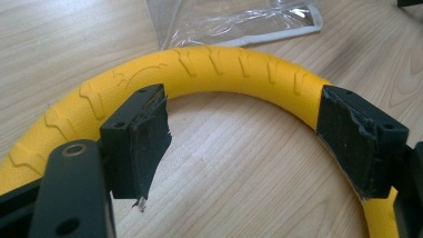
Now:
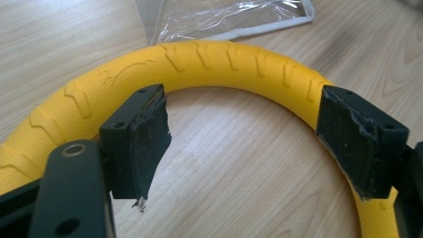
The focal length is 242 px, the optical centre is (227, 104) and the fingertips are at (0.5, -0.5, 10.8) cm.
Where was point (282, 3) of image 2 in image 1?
[291, 13]
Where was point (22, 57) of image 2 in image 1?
[35, 57]
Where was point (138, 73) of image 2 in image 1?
[151, 77]
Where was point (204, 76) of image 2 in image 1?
[216, 81]
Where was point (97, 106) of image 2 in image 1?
[110, 107]
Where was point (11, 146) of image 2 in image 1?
[26, 145]
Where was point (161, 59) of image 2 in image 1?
[174, 63]
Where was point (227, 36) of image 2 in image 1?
[236, 42]
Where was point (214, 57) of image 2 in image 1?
[227, 63]
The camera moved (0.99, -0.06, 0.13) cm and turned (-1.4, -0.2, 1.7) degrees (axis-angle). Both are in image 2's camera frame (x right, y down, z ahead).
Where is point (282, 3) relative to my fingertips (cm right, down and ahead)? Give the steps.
Same point in image 1: (291, 13)
Lens distortion: small
Corrected for the turn = (291, 13) rotated by (1.4, 0.2, -1.7) degrees = (290, 4)
Parallax in x = 290 − 282 = 8 px, too small to triangulate
Depth by eye ≈ 31.2 cm
Right of the camera = (x − centre x) × depth / focal length = (282 − 227) × 31.2 / 242 = 7.1 cm
Down from the camera = (y − centre y) × depth / focal length = (3 − 104) × 31.2 / 242 = -13.0 cm
Offset = (right, down, depth) − fingertips = (7.1, -13.0, 31.2) − (0.5, -0.5, 10.8) = (6.6, -12.5, 20.4) cm
Would closing now pinch that exact spot? no
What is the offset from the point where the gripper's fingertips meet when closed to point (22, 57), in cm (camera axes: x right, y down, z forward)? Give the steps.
Same point in image 1: (35, 57)
Lens distortion: small
Corrected for the turn = (35, 57) rotated by (1.4, 0.2, -1.7) degrees = (34, 57)
Parallax in x = 34 − 22 = 12 px
Pixels from centre = 34 − 227 = -193 px
Depth = (focal length × move right − pixels from centre × move ahead) / parallax = (242 × 0.99 − (-193) × 0.13) / 12 = (239.58 − (-25.09)) / 12 = 264.67 / 12 = 22.1 cm
Right of the camera ≈ -19.0 cm
Down from the camera ≈ -4.4 cm
Offset = (right, down, depth) − fingertips = (-19.0, -4.4, 22.1) − (0.5, -0.5, 10.8) = (-19.5, -3.9, 11.3) cm
Would closing now pinch that exact spot? no
